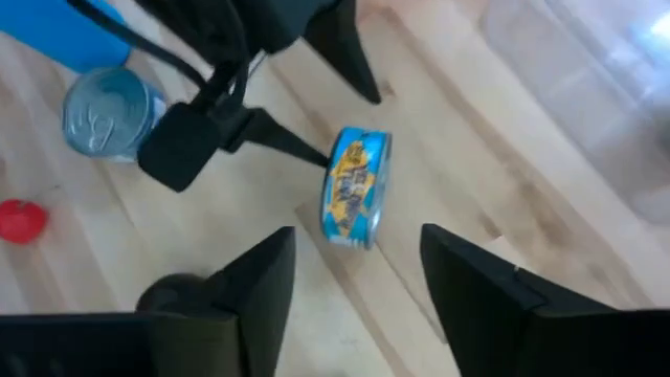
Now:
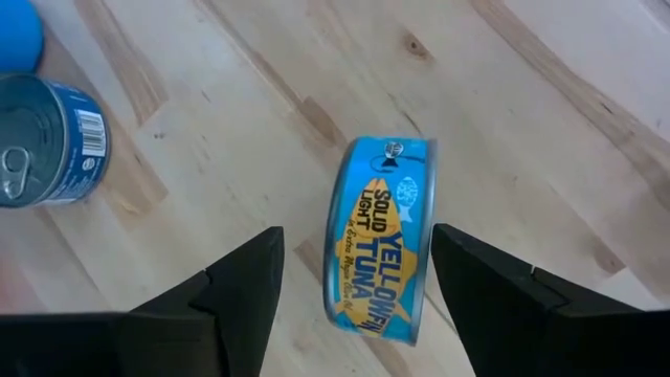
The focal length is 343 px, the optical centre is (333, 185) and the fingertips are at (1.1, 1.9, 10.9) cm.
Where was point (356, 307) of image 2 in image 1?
[339, 207]
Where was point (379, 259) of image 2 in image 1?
[354, 178]
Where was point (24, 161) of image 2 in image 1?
[108, 127]
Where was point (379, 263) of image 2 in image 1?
[354, 180]
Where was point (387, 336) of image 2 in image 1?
[353, 237]
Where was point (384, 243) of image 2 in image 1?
[357, 170]
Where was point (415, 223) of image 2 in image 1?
[374, 161]
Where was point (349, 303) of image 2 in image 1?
[335, 205]
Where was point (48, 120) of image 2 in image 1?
[133, 102]
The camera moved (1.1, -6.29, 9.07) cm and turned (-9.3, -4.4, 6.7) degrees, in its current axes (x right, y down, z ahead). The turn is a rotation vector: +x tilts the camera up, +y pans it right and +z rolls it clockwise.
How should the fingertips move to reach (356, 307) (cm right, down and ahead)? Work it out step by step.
Same point in image 1: (339, 207)
Lens distortion: small
Without the rotation = (339, 207) rotated by (9.3, 4.4, -6.7) degrees = (365, 149)
Parallax in y = 149 − 307 = -158 px
Pixels from centre = 149 − 185 = -36 px
Depth = (focal length × move down − pixels from centre × move ahead) ÷ parallax = (343 × (-6.29) − (-36) × 9.07) ÷ (-158) = (-2157.47 − (-326.52)) ÷ (-158) = -1830.95 ÷ (-158) = 11.6 cm
Right of the camera = (x − centre x) × depth ÷ focal length = (356 − 333) × 11.6 ÷ 343 = 0.8 cm
Down from the camera = (y − centre y) × depth ÷ focal length = (307 − 185) × 11.6 ÷ 343 = 4.1 cm
Offset = (right, down, depth) − fingertips = (0.8, 4.1, 11.6) − (1.1, 1.9, 10.9) = (-0.3, 2.2, 0.7) cm
Between the fingers? no
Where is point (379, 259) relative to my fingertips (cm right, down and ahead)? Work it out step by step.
Same point in image 1: (354, 178)
Lens distortion: small
Without the rotation = (354, 178) rotated by (9.3, 4.4, -6.7) degrees = (377, 117)
Parallax in y = 117 − 259 = -142 px
Pixels from centre = 117 − 185 = -68 px
Depth = (focal length × move down − pixels from centre × move ahead) ÷ parallax = (343 × (-6.29) − (-68) × 9.07) ÷ (-142) = (-2157.47 − (-616.76)) ÷ (-142) = -1540.71 ÷ (-142) = 10.9 cm
Right of the camera = (x − centre x) × depth ÷ focal length = (379 − 333) × 10.9 ÷ 343 = 1.5 cm
Down from the camera = (y − centre y) × depth ÷ focal length = (259 − 185) × 10.9 ÷ 343 = 2.4 cm
Offset = (right, down, depth) − fingertips = (1.5, 2.4, 10.9) − (1.1, 1.9, 10.9) = (0.4, 0.5, 0.0) cm
Between the fingers? yes
